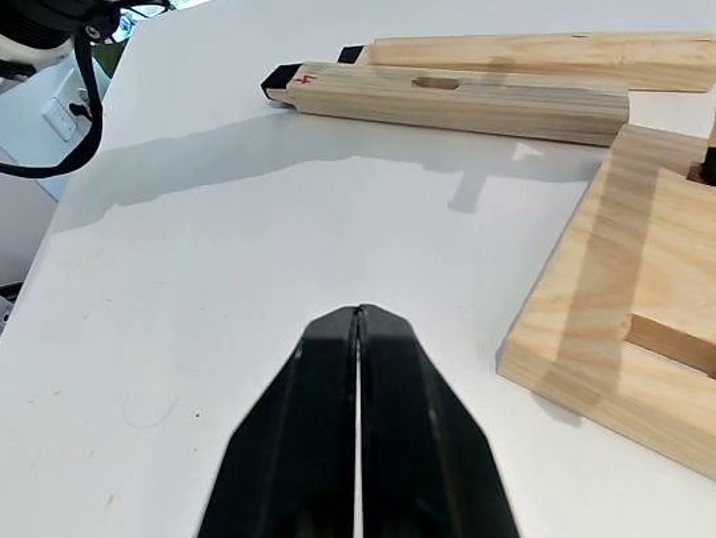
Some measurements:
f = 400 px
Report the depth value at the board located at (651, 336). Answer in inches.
5.6 in

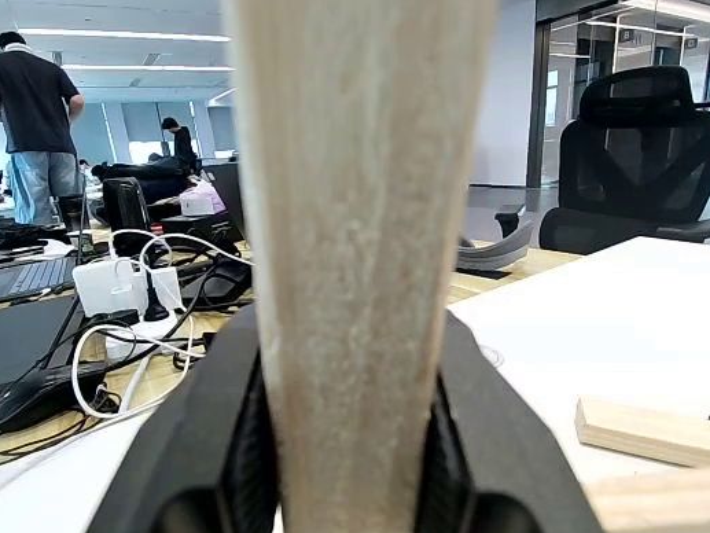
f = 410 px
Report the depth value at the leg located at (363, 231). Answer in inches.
2.0 in

